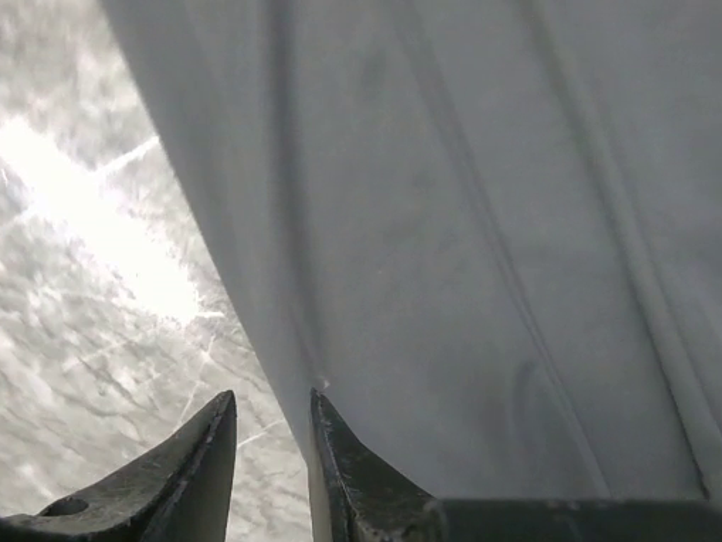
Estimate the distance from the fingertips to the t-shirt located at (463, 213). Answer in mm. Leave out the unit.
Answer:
132
